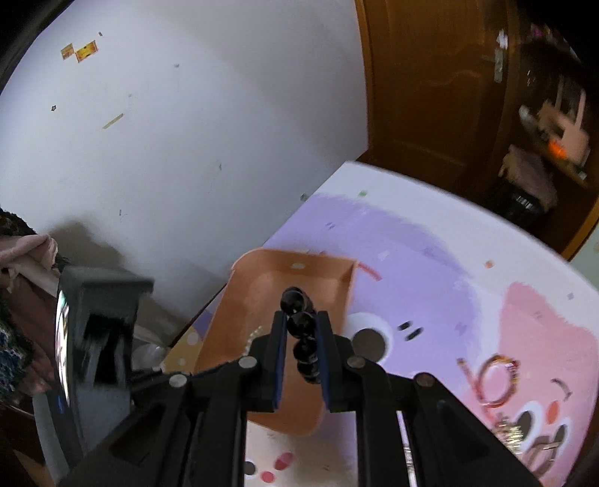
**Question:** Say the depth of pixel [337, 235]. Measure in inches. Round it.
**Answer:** About 12 inches from the camera.

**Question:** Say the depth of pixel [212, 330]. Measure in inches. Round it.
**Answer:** About 9 inches from the camera.

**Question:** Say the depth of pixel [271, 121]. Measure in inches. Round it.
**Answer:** About 31 inches from the camera.

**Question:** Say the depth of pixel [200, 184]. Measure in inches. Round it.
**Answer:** About 27 inches from the camera.

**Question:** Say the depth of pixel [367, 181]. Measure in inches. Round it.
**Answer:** About 15 inches from the camera.

